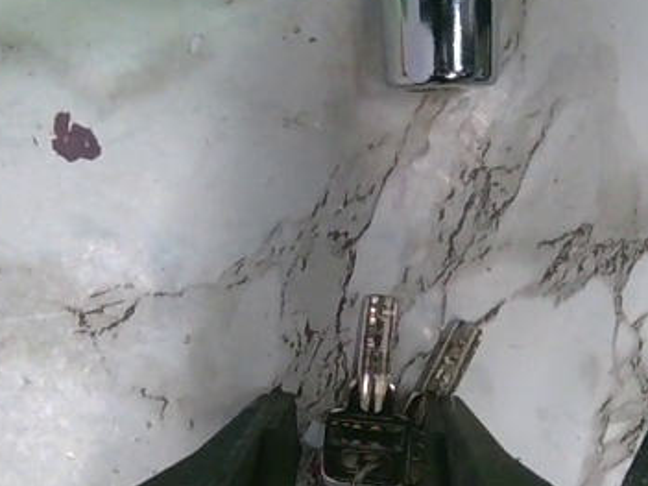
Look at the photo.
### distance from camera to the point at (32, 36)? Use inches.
5.6 inches

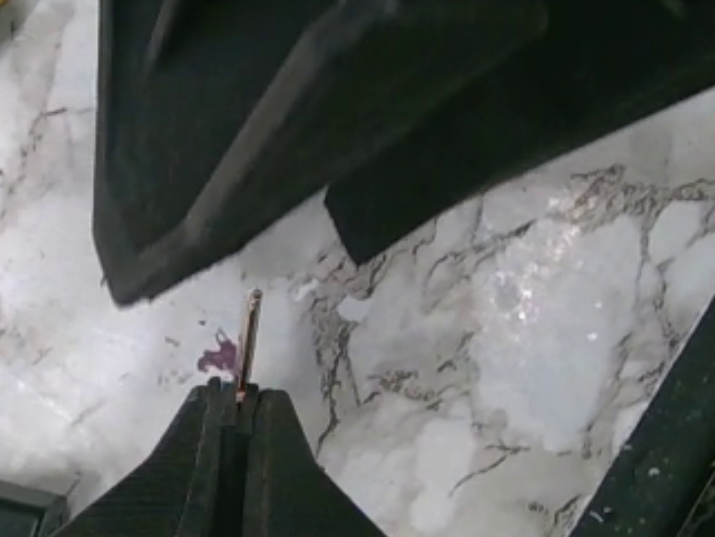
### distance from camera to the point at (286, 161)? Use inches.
3.5 inches

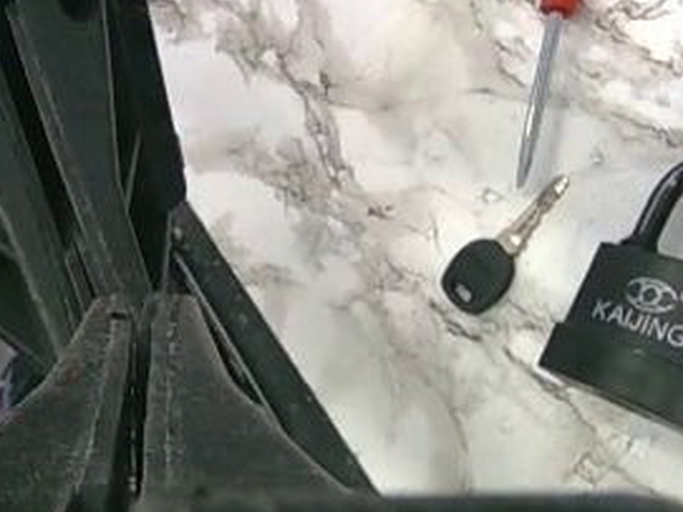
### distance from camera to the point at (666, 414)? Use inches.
12.1 inches

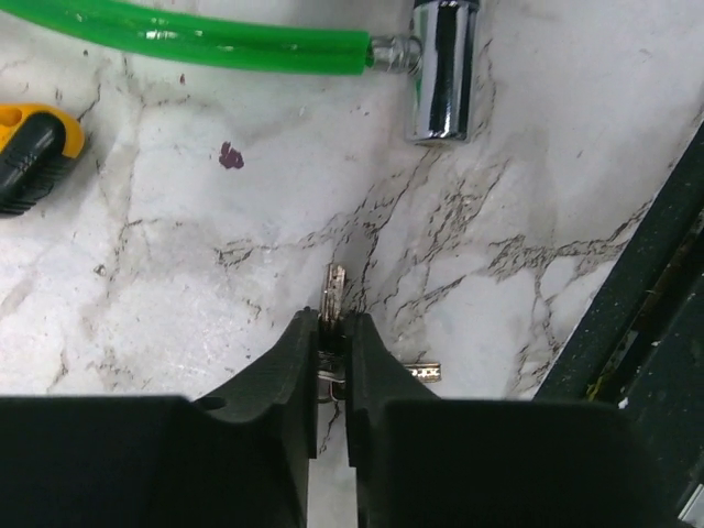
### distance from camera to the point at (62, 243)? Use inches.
5.9 inches

